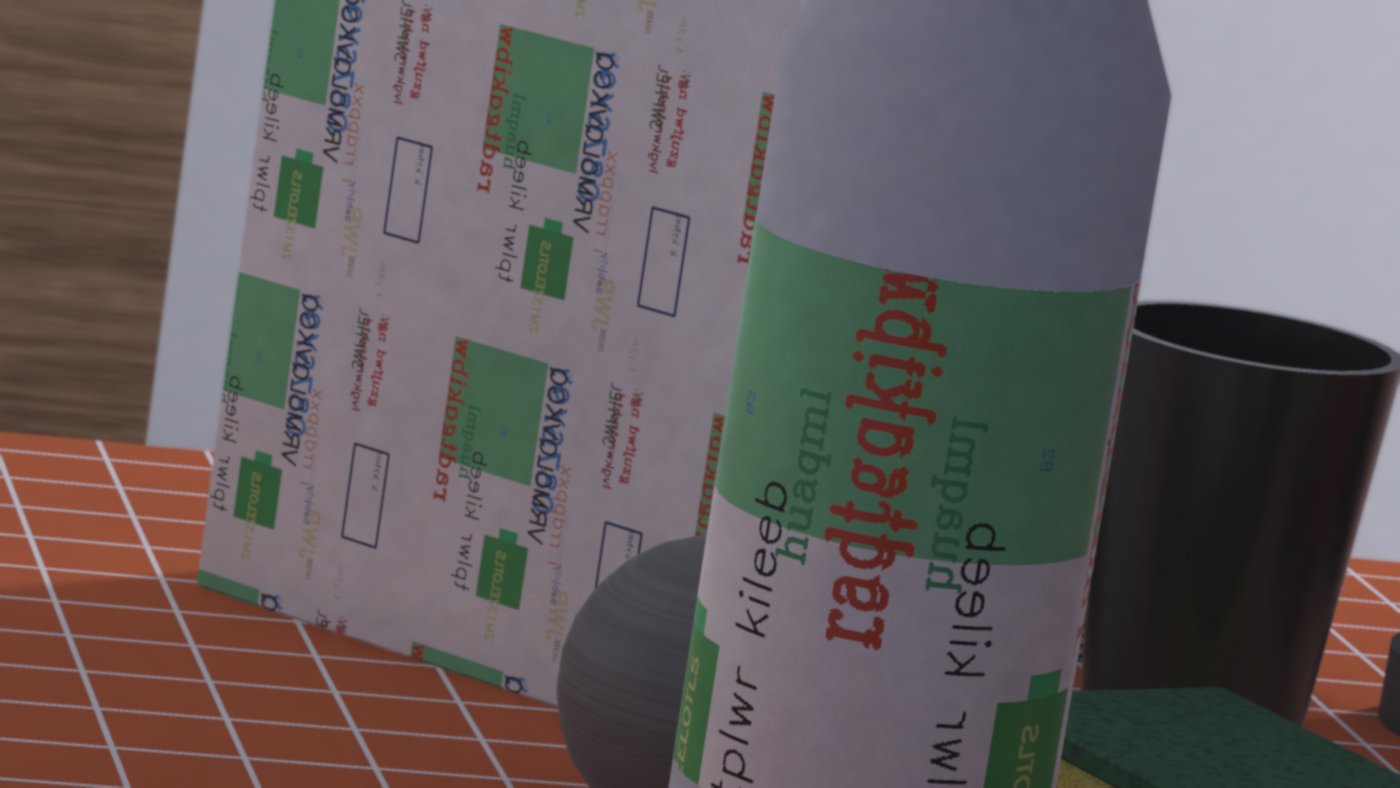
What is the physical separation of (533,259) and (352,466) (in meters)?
0.074

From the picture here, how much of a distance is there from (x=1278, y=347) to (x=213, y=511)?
257mm

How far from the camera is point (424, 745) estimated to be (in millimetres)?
1230

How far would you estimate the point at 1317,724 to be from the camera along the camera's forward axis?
136.5 centimetres

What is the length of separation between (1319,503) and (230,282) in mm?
2978

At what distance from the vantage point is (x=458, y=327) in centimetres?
128.2

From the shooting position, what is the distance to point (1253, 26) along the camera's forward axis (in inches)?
156.47

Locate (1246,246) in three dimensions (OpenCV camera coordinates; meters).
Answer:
(0.394, -0.106, 4.003)

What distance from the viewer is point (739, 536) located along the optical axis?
3.526 ft

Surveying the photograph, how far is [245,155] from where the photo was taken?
4.155 metres

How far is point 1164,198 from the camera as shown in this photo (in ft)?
13.157

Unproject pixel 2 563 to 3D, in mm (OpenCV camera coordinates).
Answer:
(-167, 41, 1328)

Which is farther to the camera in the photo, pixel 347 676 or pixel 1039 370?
pixel 347 676

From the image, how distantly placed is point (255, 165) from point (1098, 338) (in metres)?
0.311

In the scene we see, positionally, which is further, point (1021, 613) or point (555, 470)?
point (555, 470)

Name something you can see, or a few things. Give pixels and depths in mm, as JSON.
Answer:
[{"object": "cup", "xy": [1233, 501], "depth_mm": 1235}]

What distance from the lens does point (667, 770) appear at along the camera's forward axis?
115.3 cm
